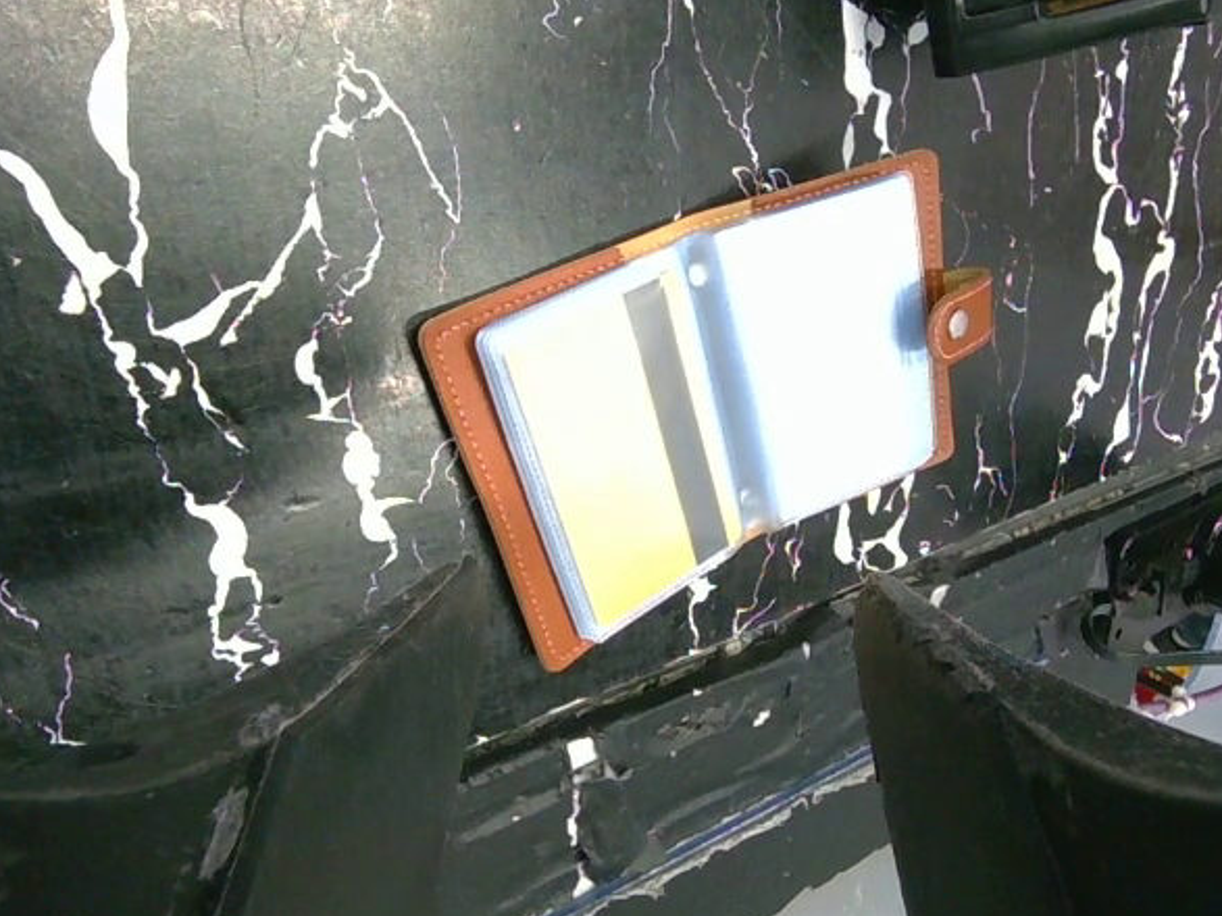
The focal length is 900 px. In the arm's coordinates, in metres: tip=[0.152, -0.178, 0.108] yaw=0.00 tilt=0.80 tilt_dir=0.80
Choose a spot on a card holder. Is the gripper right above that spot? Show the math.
Card holder: pixel (696, 386)
Going straight down, the gripper lands at: (440, 437)
Offset right in the picture ≈ 0.069 m
Offset up in the picture ≈ 0.005 m
Picture right, in the arm's axes = (cos(yaw), sin(yaw)) = (cos(0.00), sin(0.00)) = (1.000, 0.000)
Picture up, in the arm's axes = (-sin(yaw), cos(yaw)) = (0.000, 1.000)
Move = offset right × picture right + offset up × picture up = 0.069 × (1.000, 0.000) + 0.005 × (0.000, 1.000) = (0.069, 0.005) m
New position = tip + move = (0.152, -0.178) + (0.069, 0.005) = (0.221, -0.173) m
Distance to move = √(0.069² + 0.005²) = 0.069 m
Lined up (within 0.02 m)? 0.069 ≥ 0.02, so no
